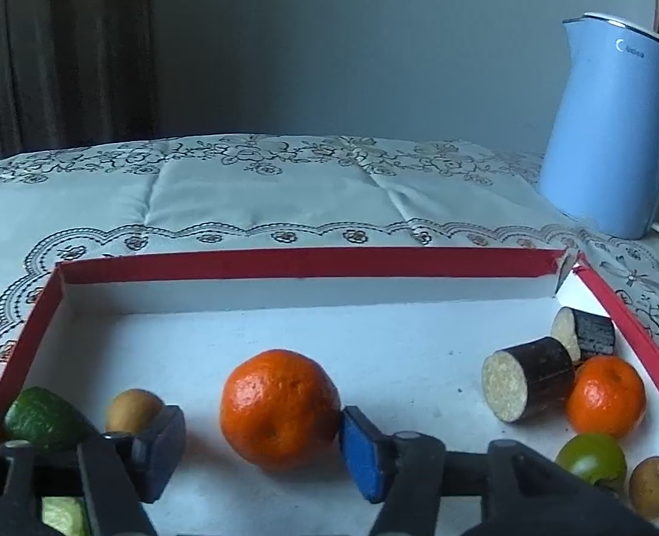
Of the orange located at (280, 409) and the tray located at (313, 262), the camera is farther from the tray.
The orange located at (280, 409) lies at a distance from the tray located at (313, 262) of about 11 centimeters.
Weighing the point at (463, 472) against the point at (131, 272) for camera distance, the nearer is the point at (463, 472).
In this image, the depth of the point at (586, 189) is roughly 42 centimeters.
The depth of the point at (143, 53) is 103 centimeters.
